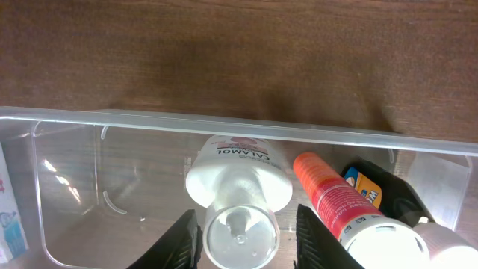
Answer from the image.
Operator: Are my fingertips within 280 millimeters of the container at (x=118, y=155)? Reply YES or NO.
Robot: YES.
Operator: how far from the dark labelled bottle at (x=384, y=189) are the gripper tips right now
(Unit: millimeters) Roughly is fine.
Robot: 135 millimeters.
